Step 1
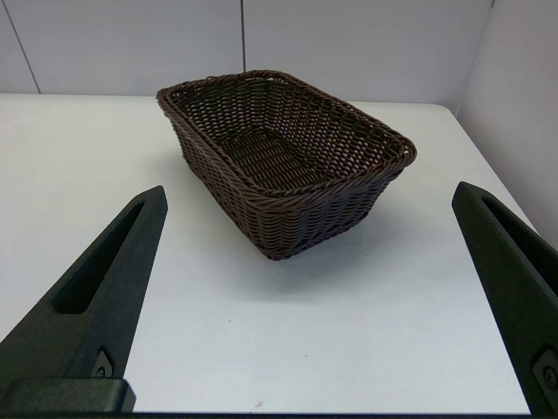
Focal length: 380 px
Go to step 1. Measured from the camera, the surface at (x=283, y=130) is 542 mm away.
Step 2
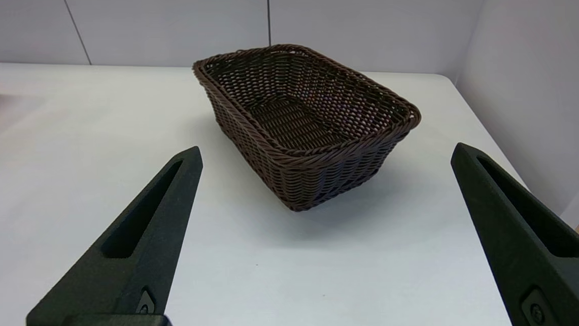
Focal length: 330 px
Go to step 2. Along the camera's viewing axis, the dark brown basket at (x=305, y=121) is 507 mm out.
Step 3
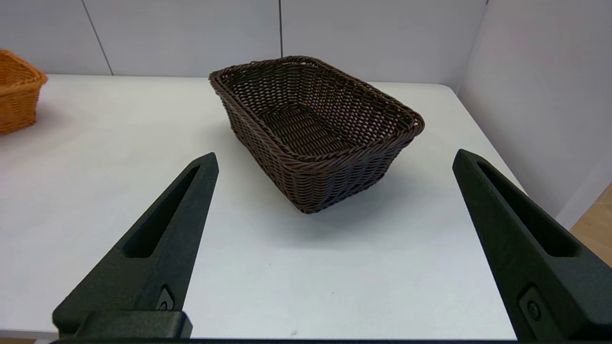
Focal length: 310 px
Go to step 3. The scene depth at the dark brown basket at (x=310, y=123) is 519 mm.
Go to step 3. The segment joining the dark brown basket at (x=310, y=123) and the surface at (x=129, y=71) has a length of 475 mm.
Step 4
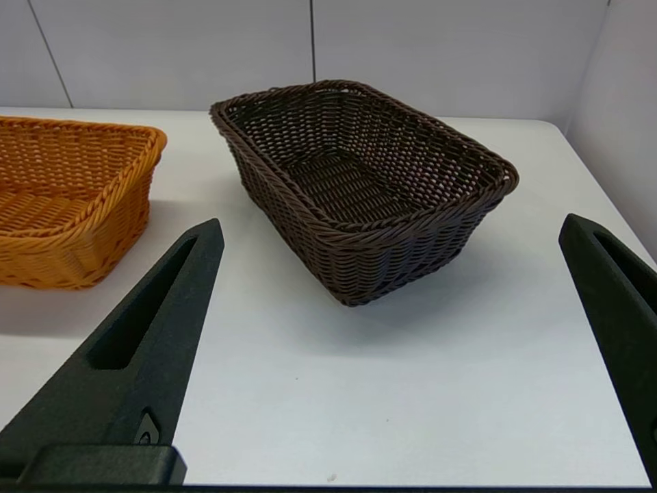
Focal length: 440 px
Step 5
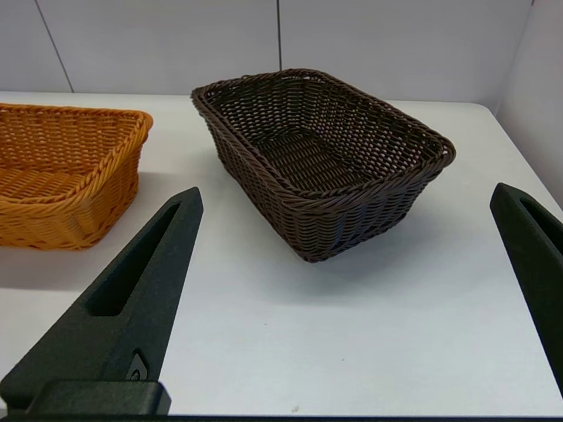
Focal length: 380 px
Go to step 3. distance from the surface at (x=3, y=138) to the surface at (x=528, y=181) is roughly 829 mm
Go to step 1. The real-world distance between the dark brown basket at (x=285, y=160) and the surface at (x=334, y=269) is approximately 194 mm.
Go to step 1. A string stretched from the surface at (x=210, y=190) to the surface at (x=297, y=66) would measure 322 mm.
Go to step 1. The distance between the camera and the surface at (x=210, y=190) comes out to 449 mm.
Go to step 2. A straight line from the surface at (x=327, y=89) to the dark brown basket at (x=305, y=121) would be 58 mm long.
